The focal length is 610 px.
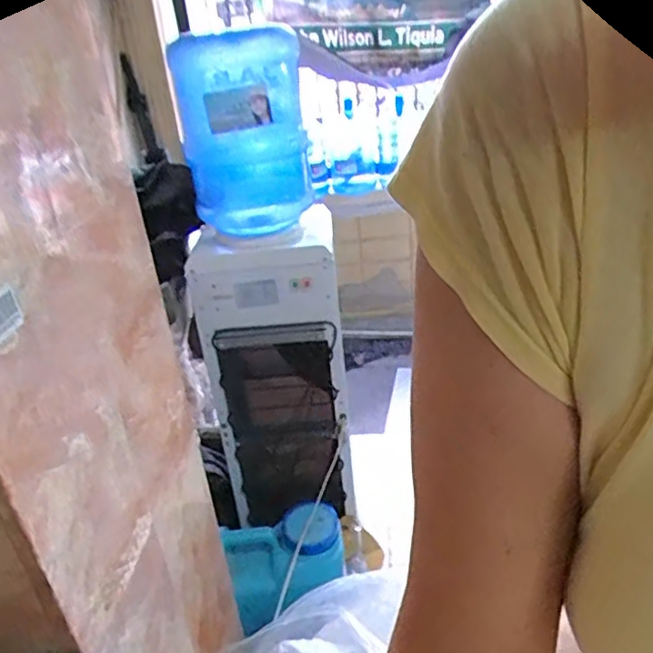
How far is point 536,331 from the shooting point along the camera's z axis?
0.20m

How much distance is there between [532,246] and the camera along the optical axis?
192 millimetres

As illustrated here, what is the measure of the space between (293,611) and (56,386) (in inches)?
26.97

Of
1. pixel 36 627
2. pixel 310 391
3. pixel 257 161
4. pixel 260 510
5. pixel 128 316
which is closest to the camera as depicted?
pixel 36 627

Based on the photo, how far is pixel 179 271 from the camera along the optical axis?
1247 millimetres

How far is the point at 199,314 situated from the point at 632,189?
3.822 ft

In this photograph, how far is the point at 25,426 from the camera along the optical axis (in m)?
0.54

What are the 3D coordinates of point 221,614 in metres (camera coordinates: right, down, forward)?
(-0.184, 0.505, 1.066)

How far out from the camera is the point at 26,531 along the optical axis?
54.3cm

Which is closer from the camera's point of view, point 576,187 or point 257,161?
point 576,187

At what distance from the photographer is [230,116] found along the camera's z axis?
114.7 centimetres

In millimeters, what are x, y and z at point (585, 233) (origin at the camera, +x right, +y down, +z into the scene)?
(78, -28, 184)

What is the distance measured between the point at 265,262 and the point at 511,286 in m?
1.11

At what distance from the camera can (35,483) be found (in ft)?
1.80

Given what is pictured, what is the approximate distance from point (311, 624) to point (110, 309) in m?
0.66

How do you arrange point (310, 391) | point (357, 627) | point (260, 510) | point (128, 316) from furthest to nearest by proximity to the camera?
point (260, 510)
point (310, 391)
point (357, 627)
point (128, 316)

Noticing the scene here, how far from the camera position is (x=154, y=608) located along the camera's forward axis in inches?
31.17

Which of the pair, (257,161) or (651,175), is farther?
(257,161)

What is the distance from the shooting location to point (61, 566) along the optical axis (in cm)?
58.3

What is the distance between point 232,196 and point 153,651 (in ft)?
2.85

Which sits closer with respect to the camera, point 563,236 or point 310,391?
point 563,236

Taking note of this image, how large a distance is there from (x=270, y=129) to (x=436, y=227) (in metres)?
1.03

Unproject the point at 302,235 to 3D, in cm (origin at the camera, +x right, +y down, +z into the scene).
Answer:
(-5.3, -20.0, 133.0)
